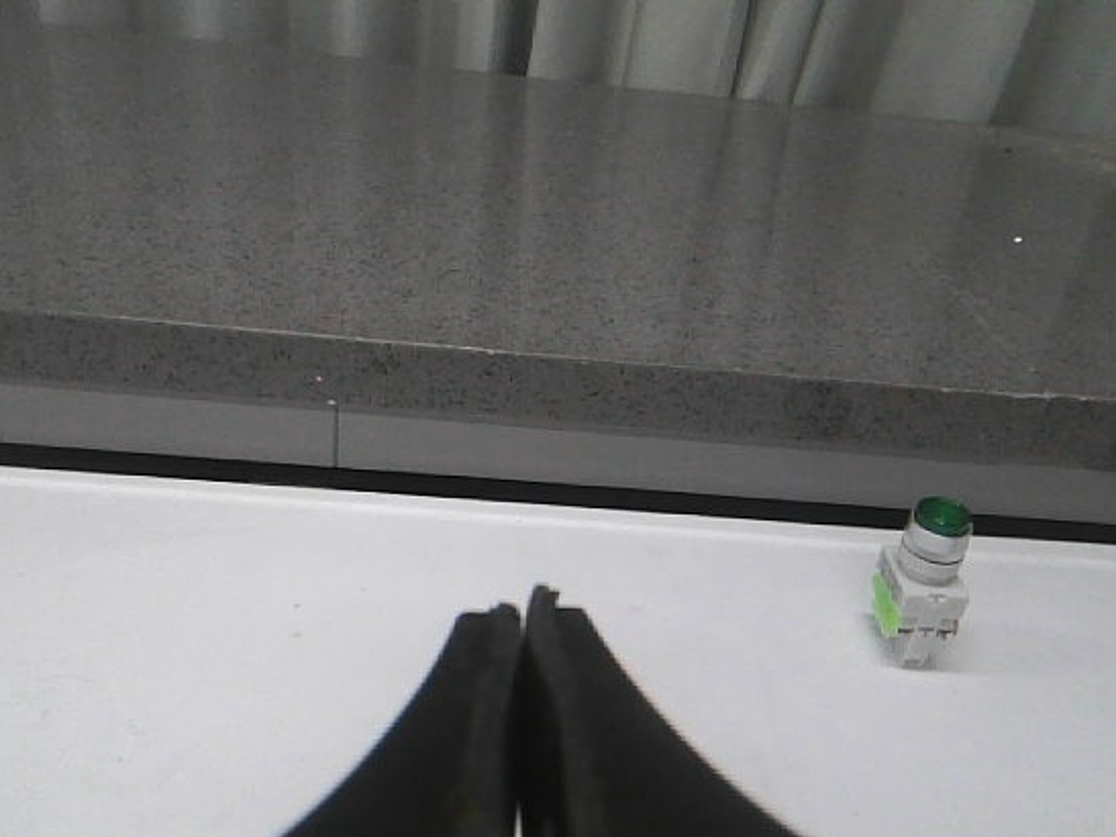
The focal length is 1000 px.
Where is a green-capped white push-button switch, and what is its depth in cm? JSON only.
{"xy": [925, 580], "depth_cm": 45.6}
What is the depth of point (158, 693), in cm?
42.2
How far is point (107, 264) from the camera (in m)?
0.546
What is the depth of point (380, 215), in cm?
65.3
